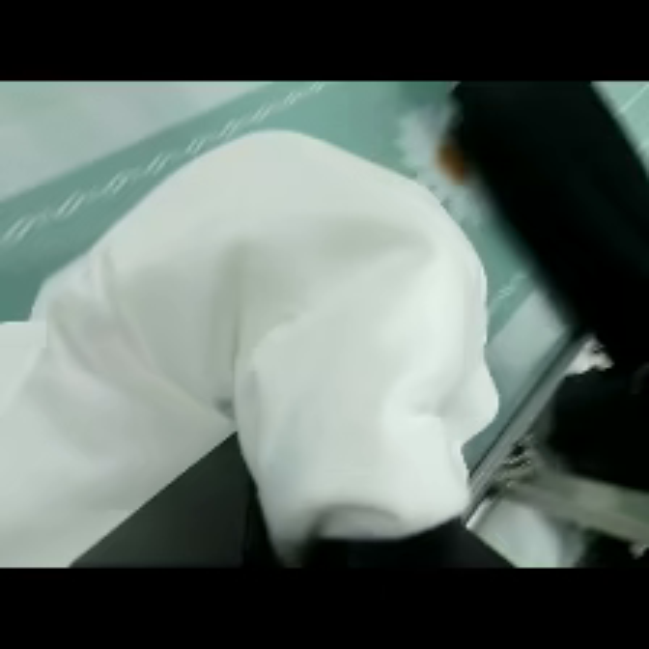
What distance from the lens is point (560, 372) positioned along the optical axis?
0.62 m

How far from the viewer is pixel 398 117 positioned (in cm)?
61.0

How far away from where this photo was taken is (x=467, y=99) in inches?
25.19

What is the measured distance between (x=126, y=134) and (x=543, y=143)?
0.37 meters

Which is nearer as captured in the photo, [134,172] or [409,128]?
[134,172]

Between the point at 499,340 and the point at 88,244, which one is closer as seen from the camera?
the point at 88,244

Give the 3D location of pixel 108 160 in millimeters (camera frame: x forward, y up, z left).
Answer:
(440, 111, 123)

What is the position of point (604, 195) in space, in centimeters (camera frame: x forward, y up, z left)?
(61.4, 12.4, -26.6)

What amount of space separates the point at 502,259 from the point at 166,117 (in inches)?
12.74

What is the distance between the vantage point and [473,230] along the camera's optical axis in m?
0.62

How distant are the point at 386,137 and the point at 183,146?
19.9cm

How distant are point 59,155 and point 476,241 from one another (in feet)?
1.18

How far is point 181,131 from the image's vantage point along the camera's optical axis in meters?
0.48

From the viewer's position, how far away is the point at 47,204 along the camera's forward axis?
15.95 inches

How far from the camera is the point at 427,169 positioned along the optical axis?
608 mm

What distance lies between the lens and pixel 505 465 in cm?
54.2

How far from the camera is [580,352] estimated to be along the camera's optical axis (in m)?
0.64

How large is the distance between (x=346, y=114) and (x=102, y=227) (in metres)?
0.26

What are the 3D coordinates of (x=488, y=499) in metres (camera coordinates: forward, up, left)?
(0.527, -0.124, -0.140)

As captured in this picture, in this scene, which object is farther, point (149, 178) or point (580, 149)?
point (580, 149)
